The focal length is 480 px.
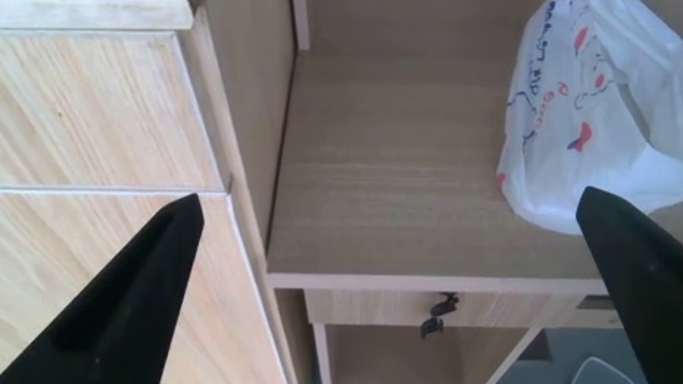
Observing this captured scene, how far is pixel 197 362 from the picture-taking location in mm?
647

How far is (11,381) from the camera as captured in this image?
0.074 metres

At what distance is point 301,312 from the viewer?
653mm

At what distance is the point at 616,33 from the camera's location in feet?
1.908

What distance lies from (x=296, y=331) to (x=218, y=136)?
15.90 inches

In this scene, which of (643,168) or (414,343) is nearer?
(643,168)

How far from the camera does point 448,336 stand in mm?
1001

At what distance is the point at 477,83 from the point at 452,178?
16.2 centimetres

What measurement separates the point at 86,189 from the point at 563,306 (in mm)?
454

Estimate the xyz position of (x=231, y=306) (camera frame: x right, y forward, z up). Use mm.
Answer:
(-115, 509, -123)

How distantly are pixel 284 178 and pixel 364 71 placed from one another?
0.646ft

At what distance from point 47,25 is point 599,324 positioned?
1.994 feet

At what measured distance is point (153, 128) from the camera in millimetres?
306

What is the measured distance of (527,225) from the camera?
47.7 centimetres

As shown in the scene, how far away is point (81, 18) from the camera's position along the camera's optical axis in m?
0.246

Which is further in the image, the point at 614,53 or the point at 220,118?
the point at 614,53

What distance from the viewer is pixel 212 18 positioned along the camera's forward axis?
10.67 inches

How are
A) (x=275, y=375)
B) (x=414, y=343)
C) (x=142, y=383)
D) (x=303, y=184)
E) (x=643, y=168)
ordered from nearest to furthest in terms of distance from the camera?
(x=142, y=383) → (x=643, y=168) → (x=303, y=184) → (x=275, y=375) → (x=414, y=343)

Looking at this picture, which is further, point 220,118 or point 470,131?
point 470,131

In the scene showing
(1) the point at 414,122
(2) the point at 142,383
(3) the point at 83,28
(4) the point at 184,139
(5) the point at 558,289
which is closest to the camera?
(2) the point at 142,383

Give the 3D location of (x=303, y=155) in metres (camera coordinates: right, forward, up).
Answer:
(-0.039, 0.534, 0.039)

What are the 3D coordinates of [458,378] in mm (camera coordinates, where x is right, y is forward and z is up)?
(238, 947, -378)

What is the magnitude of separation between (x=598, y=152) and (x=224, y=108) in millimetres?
290
